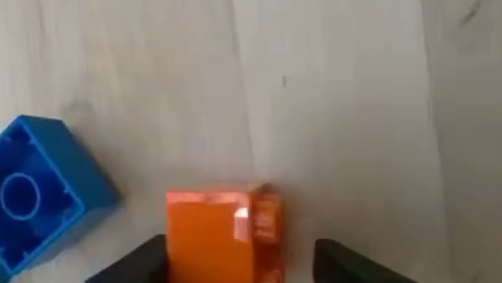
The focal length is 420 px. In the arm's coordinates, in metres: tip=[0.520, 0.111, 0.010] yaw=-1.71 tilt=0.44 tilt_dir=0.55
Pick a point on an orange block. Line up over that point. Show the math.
Orange block: at (214, 264)
Going straight down, the gripper lands at: (249, 259)
Error right in the picture ≈ -0.003 m
Error up in the picture ≈ 0.002 m
Picture right, in the arm's axes = (cos(yaw), sin(yaw)) = (cos(-1.71), sin(-1.71)) = (-0.139, -0.990)
Picture up, in the arm's axes = (-sin(yaw), cos(yaw)) = (0.990, -0.139)
Move = error right · picture right + error up · picture up = -0.003 · (-0.139, -0.990) + 0.002 · (0.990, -0.139) = (0.002, 0.003) m
Goal = tip + move = (0.520, 0.111) + (0.002, 0.003) = (0.522, 0.114) m
Length of the move = √(0.002² + 0.003²) = 0.004 m
Already lined up (within 0.02 m)? 0.004 < 0.02, so yes
